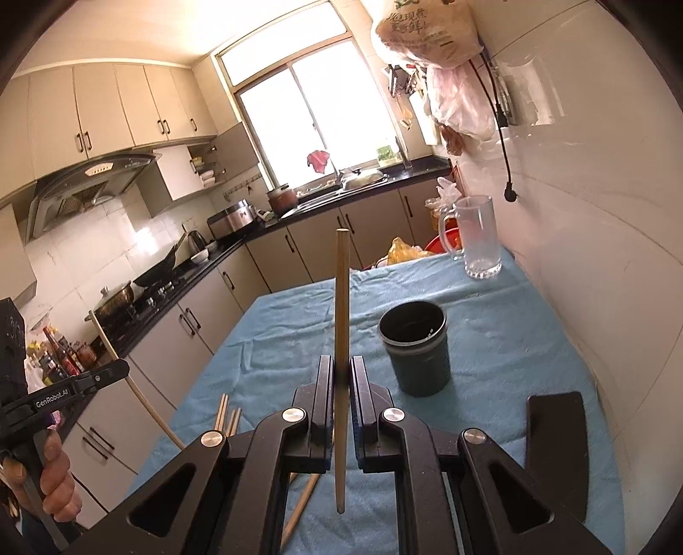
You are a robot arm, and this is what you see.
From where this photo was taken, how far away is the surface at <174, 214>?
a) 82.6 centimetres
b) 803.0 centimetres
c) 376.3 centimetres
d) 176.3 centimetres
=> d)
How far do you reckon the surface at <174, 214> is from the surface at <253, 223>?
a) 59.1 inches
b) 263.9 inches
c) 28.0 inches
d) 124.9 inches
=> c)
